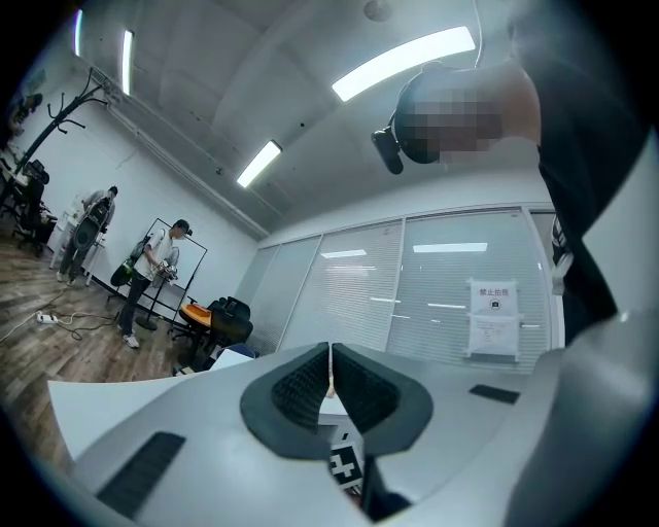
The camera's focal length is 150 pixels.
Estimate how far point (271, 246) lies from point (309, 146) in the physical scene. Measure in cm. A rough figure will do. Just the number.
228
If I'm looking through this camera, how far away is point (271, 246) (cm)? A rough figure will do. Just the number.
353
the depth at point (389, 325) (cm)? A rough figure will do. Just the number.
114
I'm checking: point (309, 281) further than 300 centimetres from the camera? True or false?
false
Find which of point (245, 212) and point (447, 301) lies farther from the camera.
point (245, 212)
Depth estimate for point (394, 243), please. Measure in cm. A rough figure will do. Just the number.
148
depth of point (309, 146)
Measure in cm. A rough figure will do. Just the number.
244
